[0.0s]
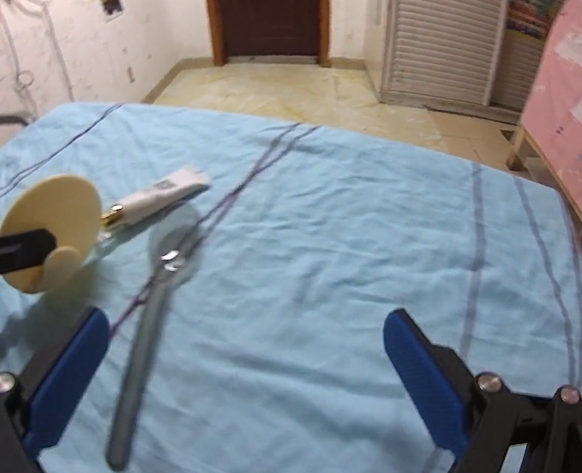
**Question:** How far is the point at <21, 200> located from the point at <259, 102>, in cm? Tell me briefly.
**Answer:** 193.3 centimeters or so.

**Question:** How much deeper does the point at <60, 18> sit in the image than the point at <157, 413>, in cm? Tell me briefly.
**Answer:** It's 80.2 centimeters deeper.

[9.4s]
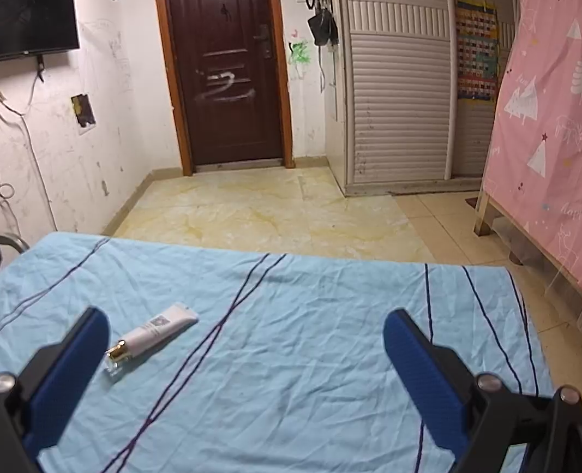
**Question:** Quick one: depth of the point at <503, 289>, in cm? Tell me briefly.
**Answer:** Approximately 27.2 centimeters.

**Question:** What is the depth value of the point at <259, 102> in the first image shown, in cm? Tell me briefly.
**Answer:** About 189.2 centimeters.

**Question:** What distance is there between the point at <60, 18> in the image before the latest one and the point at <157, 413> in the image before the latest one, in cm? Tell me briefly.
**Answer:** It comes to 154.7 centimeters.

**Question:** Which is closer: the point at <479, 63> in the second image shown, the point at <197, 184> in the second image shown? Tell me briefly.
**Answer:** It's the point at <479, 63> in the second image shown.

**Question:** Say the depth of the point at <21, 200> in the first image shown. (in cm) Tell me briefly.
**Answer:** Roughly 12.5 centimeters from the viewpoint.

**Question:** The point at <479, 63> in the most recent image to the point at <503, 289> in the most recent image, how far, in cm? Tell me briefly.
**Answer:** 215.9 centimeters or so.

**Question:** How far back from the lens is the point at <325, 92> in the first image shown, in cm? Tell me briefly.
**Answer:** Close to 199.1 centimeters.

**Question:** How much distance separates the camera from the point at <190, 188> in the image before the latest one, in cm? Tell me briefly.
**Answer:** Roughly 21.9 centimeters.

